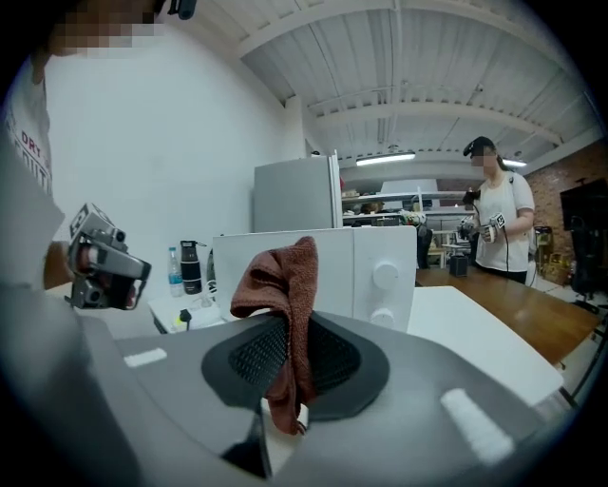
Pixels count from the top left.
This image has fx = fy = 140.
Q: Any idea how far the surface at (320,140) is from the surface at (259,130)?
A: 137.3 cm
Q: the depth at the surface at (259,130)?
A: 112.4 cm
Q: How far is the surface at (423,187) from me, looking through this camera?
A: 343.7 cm
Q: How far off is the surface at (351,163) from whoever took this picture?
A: 327.5 cm
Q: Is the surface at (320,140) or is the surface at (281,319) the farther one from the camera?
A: The surface at (320,140)
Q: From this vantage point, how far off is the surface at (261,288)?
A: 9.8 cm
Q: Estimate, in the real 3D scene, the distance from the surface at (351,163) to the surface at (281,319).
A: 396.0 cm
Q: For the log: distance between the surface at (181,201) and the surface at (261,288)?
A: 80.6 cm
